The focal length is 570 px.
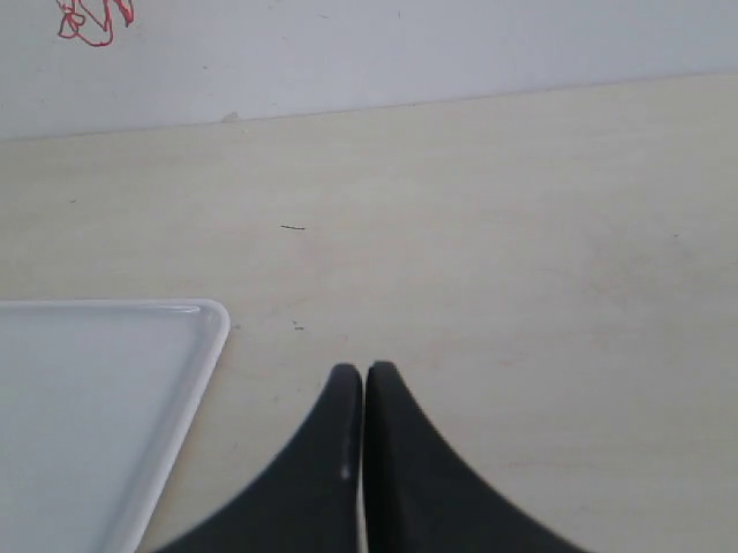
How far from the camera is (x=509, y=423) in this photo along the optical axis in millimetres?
304

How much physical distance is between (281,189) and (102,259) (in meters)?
0.168

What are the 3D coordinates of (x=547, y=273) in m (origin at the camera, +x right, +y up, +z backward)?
(0.125, -0.015, -0.397)

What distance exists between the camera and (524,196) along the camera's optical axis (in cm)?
48.0

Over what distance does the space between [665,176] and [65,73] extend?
644 millimetres

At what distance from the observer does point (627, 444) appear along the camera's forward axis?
287 mm

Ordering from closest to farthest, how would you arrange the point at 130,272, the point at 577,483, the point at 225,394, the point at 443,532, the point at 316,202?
the point at 443,532, the point at 577,483, the point at 225,394, the point at 130,272, the point at 316,202

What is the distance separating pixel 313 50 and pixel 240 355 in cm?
39.8

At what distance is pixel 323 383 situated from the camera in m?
0.344

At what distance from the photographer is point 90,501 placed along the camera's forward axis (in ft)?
0.982

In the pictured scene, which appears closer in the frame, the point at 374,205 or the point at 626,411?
the point at 626,411

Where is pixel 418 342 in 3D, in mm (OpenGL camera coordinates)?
(32, -57, -360)

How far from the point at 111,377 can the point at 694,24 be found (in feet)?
2.134

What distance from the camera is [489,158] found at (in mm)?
541

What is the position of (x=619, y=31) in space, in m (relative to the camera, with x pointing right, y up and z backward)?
(0.271, 0.237, -0.615)

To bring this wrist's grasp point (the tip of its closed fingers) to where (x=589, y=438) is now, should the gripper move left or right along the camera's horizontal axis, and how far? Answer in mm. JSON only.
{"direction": "right", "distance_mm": 114}

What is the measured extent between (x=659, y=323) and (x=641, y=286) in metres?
0.035

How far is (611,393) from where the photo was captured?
312mm

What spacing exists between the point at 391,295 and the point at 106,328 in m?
0.204

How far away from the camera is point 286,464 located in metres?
0.078

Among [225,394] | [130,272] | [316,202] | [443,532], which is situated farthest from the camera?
[316,202]

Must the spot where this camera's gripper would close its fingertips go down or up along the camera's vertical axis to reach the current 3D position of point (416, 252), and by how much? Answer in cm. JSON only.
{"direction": "up", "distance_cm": 3.2}

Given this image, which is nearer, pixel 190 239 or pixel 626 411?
pixel 626 411

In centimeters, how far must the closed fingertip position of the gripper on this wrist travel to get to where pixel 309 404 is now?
22.1

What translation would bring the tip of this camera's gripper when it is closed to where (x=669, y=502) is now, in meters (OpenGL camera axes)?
(0.138, -0.082, -0.141)

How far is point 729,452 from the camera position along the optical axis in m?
0.277

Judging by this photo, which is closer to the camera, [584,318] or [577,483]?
[577,483]
